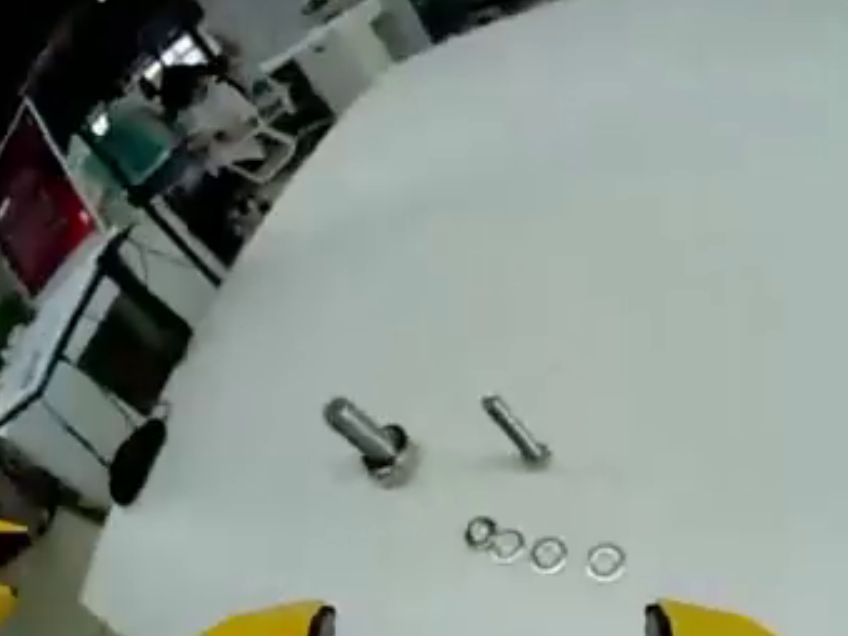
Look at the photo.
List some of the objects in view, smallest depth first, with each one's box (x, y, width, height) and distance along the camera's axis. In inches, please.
- metal washer: [585, 543, 40, 40], 9.3 in
- metal washer: [528, 536, 40, 40], 10.0 in
- metal washer: [488, 528, 37, 35], 10.5 in
- large metal bolt: [483, 396, 70, 72], 11.0 in
- metal washer: [463, 516, 35, 35], 11.0 in
- large metal bolt: [323, 398, 95, 90], 12.7 in
- office chair: [198, 80, 100, 108], 88.8 in

